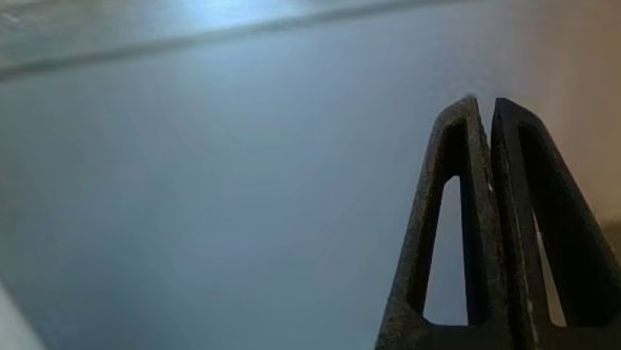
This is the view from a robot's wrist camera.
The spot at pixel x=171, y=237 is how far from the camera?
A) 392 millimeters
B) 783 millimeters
B
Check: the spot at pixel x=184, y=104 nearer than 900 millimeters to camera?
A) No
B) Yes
B
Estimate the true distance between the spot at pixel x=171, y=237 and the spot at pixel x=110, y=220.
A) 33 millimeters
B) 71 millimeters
B
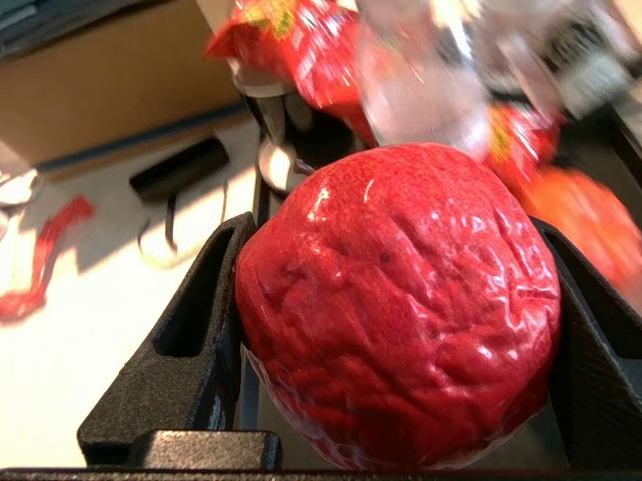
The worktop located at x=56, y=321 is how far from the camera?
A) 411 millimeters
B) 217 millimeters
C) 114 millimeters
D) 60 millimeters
A
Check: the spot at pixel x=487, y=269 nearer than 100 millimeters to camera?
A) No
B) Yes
B
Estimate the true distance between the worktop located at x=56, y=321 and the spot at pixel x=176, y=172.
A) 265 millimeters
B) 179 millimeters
B
